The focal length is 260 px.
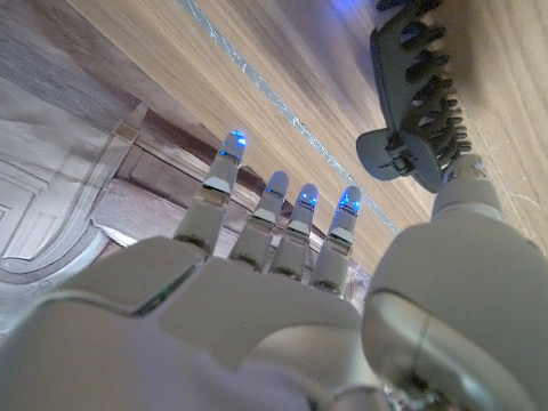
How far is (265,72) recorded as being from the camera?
0.238 m

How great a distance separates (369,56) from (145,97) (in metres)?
0.393

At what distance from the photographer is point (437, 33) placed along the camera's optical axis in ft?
0.364

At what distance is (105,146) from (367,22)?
0.382m

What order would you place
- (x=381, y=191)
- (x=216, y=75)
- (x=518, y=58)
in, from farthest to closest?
(x=216, y=75) > (x=381, y=191) > (x=518, y=58)

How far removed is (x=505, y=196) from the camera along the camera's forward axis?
16.6 centimetres

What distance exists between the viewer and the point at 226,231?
48.6 centimetres

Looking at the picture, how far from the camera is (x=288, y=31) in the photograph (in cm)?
18.3

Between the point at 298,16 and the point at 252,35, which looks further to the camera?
the point at 252,35

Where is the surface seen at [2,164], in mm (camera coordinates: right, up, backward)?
(-318, 43, -350)

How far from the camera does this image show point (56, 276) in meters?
0.418

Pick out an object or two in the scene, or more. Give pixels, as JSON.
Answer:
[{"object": "clip", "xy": [413, 91]}]

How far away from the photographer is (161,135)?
43.9 cm

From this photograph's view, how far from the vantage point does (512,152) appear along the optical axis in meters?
0.138

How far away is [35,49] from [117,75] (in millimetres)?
84

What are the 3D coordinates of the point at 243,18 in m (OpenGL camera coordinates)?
(-0.021, 0.130, -0.202)

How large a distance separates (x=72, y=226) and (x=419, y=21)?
456 mm

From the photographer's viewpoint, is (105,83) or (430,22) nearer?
(430,22)
